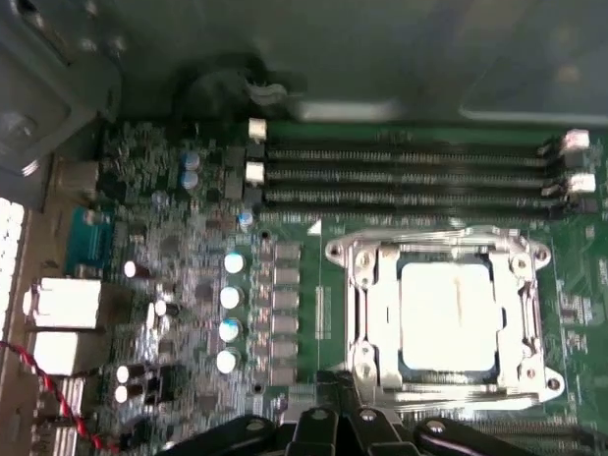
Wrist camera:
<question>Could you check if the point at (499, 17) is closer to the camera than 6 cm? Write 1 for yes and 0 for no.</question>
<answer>0</answer>
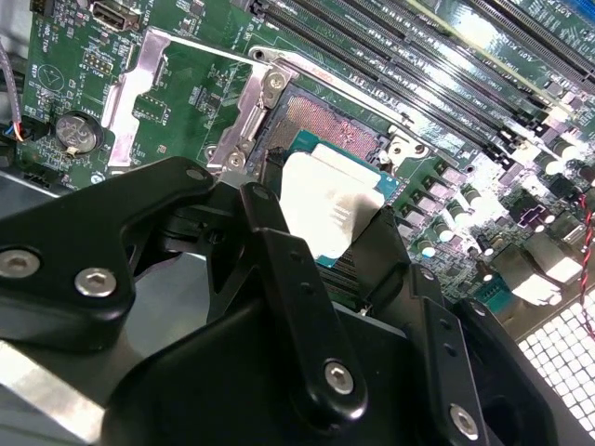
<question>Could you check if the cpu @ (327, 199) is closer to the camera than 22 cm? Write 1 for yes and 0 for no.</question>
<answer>1</answer>
